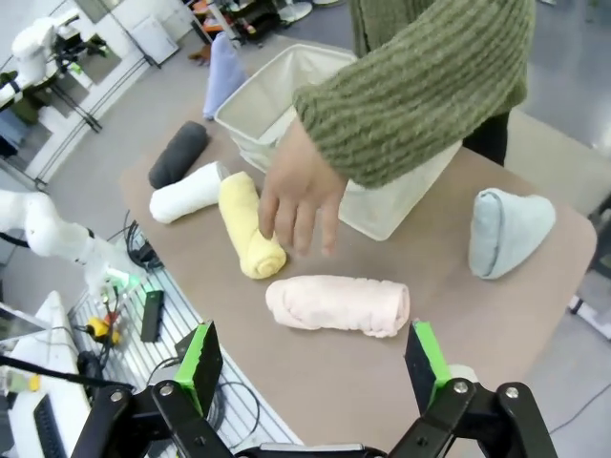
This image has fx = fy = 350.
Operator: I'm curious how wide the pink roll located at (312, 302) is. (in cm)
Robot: 8 cm
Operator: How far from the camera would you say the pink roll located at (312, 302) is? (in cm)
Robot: 51 cm
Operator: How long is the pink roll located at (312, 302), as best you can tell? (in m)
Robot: 0.22 m
